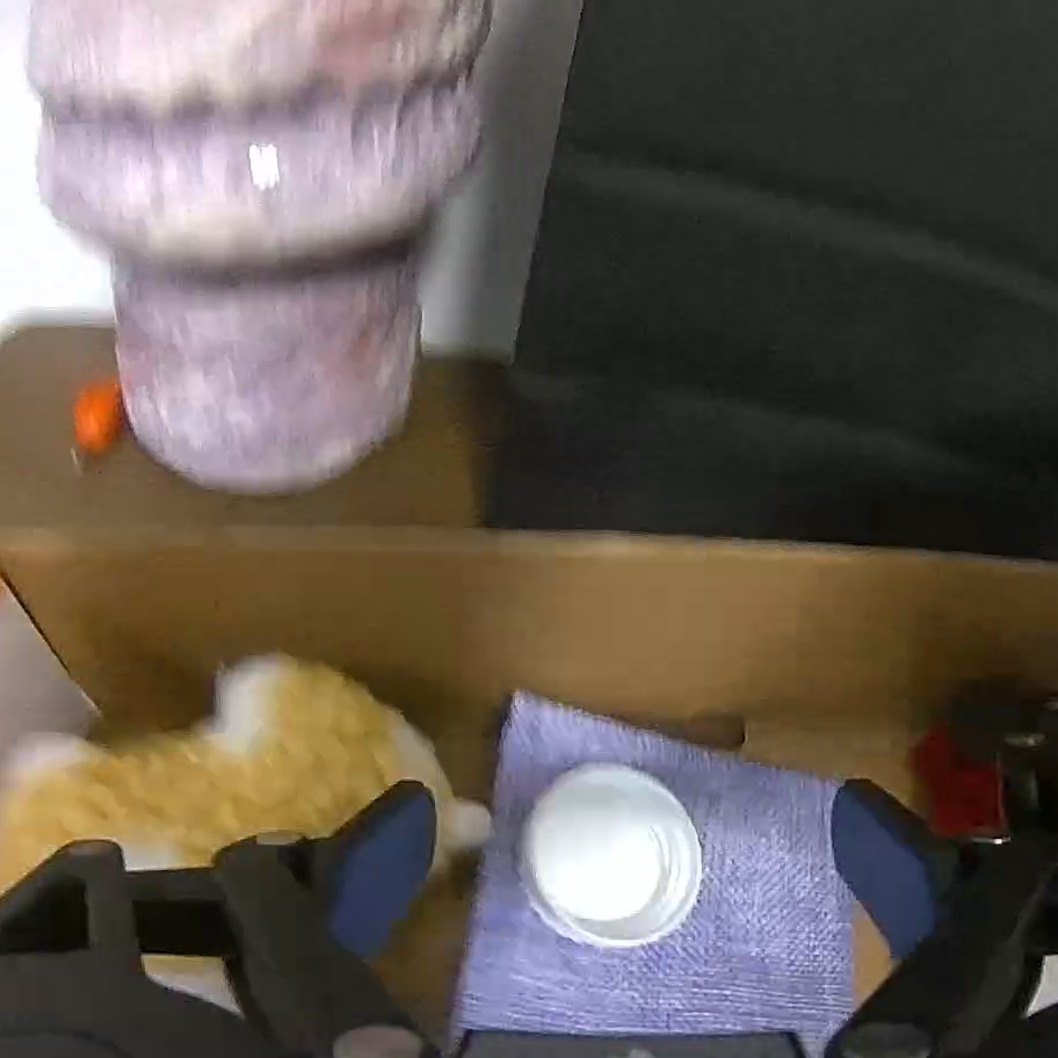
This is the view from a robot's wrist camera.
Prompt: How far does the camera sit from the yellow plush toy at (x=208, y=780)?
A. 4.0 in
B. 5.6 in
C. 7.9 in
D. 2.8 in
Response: B. 5.6 in

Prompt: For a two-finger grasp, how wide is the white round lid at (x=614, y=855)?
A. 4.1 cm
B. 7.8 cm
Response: A. 4.1 cm

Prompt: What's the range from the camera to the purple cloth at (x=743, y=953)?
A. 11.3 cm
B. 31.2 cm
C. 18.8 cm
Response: C. 18.8 cm

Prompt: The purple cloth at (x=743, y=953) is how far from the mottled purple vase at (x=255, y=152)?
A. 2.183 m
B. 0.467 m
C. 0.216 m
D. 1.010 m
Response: C. 0.216 m

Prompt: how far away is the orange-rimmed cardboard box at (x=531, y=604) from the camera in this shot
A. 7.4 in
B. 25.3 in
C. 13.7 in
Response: A. 7.4 in

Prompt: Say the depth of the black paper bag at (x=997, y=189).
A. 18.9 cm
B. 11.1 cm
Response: A. 18.9 cm

